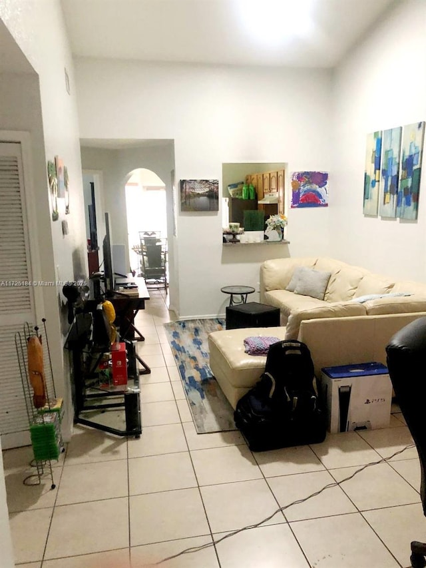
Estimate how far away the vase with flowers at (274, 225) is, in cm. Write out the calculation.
Edges: (276, 214), (276, 241)
True size ≈ 35.3 cm
Size in pixels = 241 - 214 = 27 px
Focal length ≈ 420 px
Distance from the camera = focal length × true size / size in pixels = 420 × 35.3 / 27 = 549.1 cm
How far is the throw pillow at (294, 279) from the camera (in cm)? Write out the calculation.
Edges: (301, 266), (289, 291)
True size ≈ 34.1 cm
Size in pixels = √((301 - 289)² + (291 - 266)²) = 28 px
Distance from the camera = focal length × true size / size in pixels = 420 × 34.1 / 28 = 511.5 cm
